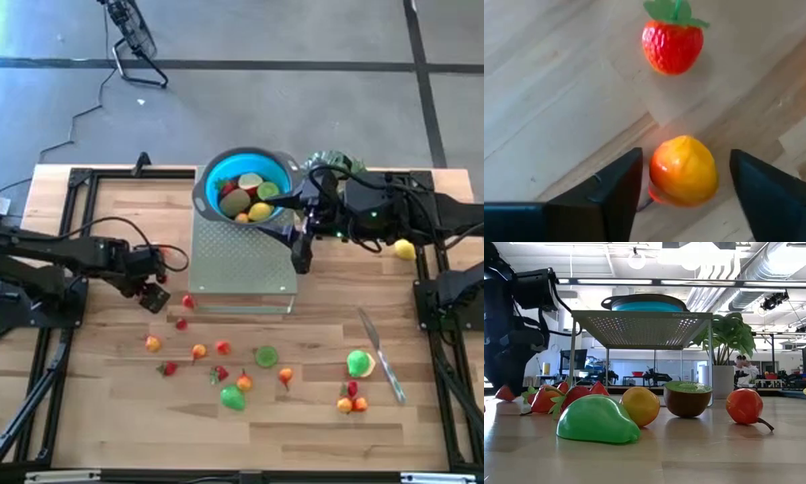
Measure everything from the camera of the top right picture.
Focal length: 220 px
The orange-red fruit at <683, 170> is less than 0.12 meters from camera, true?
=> yes
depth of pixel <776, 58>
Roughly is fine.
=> 0.11 meters
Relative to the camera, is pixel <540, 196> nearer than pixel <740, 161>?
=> no
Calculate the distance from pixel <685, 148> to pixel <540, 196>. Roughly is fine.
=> 0.08 meters
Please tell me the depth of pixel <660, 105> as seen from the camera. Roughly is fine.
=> 0.11 meters
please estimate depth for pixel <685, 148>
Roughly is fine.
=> 0.09 meters
